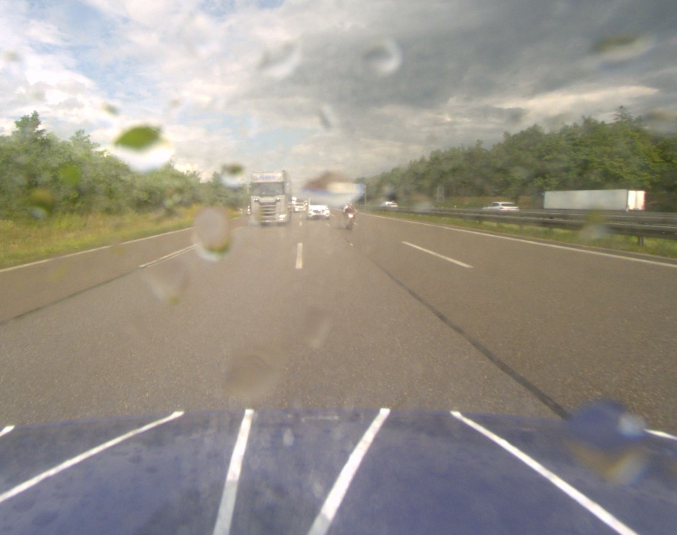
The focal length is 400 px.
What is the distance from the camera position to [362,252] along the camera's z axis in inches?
526

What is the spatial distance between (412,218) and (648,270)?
77.5 feet

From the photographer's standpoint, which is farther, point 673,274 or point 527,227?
point 527,227

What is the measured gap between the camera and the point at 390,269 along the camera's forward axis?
10356 millimetres

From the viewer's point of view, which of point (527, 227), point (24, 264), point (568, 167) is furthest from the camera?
point (568, 167)

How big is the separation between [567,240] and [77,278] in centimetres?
1504

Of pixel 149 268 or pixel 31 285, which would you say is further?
pixel 149 268

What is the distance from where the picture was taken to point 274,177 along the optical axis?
88.3ft

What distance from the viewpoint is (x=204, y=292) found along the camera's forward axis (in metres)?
7.48

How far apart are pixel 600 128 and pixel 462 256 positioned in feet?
288

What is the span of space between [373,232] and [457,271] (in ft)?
37.7

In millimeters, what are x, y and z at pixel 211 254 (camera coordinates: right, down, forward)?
(-4316, -397, 12940)

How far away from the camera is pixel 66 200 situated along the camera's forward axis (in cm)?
2253

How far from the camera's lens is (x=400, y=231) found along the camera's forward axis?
2212cm

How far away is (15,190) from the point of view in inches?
712

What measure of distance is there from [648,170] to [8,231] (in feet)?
271

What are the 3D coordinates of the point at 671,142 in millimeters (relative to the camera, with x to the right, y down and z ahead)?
(48237, -19494, 70672)

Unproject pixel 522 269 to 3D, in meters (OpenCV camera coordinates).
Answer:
(3.98, -0.05, 10.44)

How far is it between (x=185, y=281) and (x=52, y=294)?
8.63ft

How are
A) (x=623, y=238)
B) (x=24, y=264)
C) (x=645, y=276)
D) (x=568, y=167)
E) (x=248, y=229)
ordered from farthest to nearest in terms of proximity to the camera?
(x=568, y=167)
(x=248, y=229)
(x=623, y=238)
(x=24, y=264)
(x=645, y=276)

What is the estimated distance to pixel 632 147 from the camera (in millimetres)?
71709

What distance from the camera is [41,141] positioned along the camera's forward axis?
22107mm

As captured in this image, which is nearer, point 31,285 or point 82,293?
point 82,293
